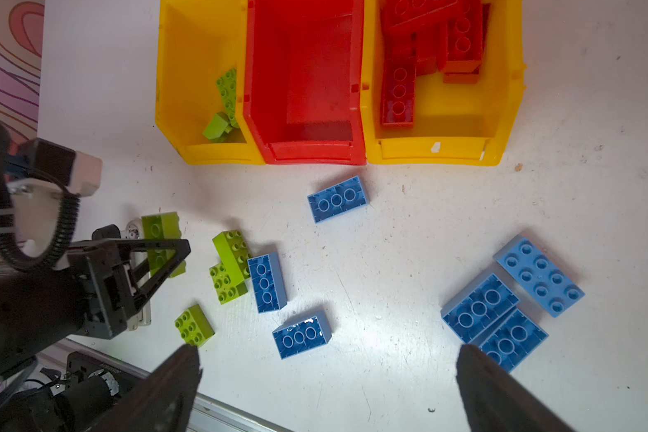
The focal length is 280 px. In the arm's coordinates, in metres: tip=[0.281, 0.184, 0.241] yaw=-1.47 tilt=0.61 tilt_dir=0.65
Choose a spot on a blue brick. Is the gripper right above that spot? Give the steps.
Blue brick: at (534, 272)
Where the gripper would land: (393, 258)
Error right in the picture ≈ 0.126 m
Error up in the picture ≈ -0.003 m
Picture right, in the arm's axes = (cos(yaw), sin(yaw)) = (cos(-1.47), sin(-1.47)) = (0.101, -0.995)
Picture up, in the arm's axes = (-sin(yaw), cos(yaw)) = (0.995, 0.101)
Move = error right × picture right + error up × picture up = 0.126 × (0.101, -0.995) + (-0.003) × (0.995, 0.101) = (0.010, -0.126) m
Target = tip + move = (0.281, 0.184) + (0.010, -0.126) = (0.291, 0.058) m
Length of the move = √(0.010² + (-0.126)²) = 0.126 m
Lined up (within 0.02 m)? 0.126 ≥ 0.02, so no
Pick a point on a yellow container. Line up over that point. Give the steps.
Yellow container: at (465, 115)
Where the gripper would land: (393, 258)
Error right in the picture ≈ 0.074 m
Error up in the picture ≈ 0.140 m
Picture right, in the arm's axes = (cos(yaw), sin(yaw)) = (cos(-1.47), sin(-1.47)) = (0.101, -0.995)
Picture up, in the arm's axes = (-sin(yaw), cos(yaw)) = (0.995, 0.101)
Move = error right × picture right + error up × picture up = 0.074 × (0.101, -0.995) + 0.140 × (0.995, 0.101) = (0.147, -0.059) m
Target = tip + move = (0.281, 0.184) + (0.147, -0.059) = (0.428, 0.125) m
Length of the move = √(0.147² + (-0.059)²) = 0.158 m
Lined up before moving (within 0.02 m)? 0.158 ≥ 0.02, so no
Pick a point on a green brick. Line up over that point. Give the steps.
Green brick: at (195, 329)
Where the gripper would land: (393, 258)
Error right in the picture ≈ -0.260 m
Error up in the picture ≈ -0.099 m
Picture right, in the arm's axes = (cos(yaw), sin(yaw)) = (cos(-1.47), sin(-1.47)) = (0.101, -0.995)
Picture up, in the arm's axes = (-sin(yaw), cos(yaw)) = (0.995, 0.101)
Move = error right × picture right + error up × picture up = -0.260 × (0.101, -0.995) + (-0.099) × (0.995, 0.101) = (-0.125, 0.249) m
Target = tip + move = (0.281, 0.184) + (-0.125, 0.249) = (0.156, 0.433) m
Length of the move = √((-0.125)² + 0.249²) = 0.279 m
Lined up before moving (within 0.02 m)? 0.279 ≥ 0.02, so no
